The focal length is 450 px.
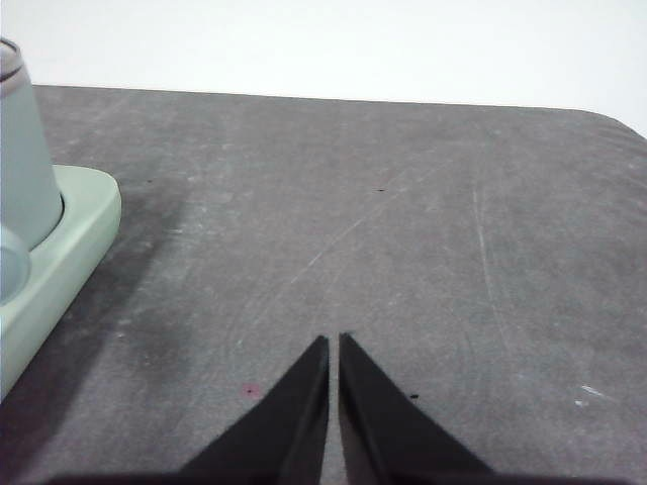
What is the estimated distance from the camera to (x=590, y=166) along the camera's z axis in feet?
1.742

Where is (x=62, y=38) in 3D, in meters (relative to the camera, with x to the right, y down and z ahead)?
(-0.377, -0.283, 0.638)

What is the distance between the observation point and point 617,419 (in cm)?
24.6

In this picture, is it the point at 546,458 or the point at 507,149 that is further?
the point at 507,149

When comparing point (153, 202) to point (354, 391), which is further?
point (153, 202)

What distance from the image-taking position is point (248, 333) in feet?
0.928

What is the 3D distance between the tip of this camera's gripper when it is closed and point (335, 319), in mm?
175

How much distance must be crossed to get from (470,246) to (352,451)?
0.986 ft

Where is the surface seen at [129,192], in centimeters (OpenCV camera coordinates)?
(-18.5, -4.5, 42.0)

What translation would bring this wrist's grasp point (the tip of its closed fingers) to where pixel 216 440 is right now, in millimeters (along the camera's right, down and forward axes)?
(-20, 3, -49)

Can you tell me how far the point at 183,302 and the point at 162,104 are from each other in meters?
0.416

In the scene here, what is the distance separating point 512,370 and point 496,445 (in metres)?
0.054

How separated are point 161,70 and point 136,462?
593 millimetres

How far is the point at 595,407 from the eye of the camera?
9.89 inches

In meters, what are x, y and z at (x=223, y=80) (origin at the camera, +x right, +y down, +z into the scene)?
(-0.158, -0.237, 0.672)

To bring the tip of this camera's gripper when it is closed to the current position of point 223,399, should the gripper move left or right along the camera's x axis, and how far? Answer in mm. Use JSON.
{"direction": "left", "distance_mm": 58}

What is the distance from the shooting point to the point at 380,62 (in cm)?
66.0

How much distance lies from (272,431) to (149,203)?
0.367 meters

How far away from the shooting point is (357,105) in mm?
674

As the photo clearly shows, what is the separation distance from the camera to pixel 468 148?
21.85 inches

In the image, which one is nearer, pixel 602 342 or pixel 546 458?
pixel 546 458

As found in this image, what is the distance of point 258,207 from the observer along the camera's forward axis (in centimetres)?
41.0

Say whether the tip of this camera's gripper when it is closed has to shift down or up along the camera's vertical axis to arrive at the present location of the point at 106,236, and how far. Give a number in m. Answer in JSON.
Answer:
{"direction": "up", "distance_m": 0.032}

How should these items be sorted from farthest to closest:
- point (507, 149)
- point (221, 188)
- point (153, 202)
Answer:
1. point (507, 149)
2. point (221, 188)
3. point (153, 202)

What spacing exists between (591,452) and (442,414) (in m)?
0.074

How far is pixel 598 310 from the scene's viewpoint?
31.9 centimetres

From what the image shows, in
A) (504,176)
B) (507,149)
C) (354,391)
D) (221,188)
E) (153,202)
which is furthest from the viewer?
(507,149)
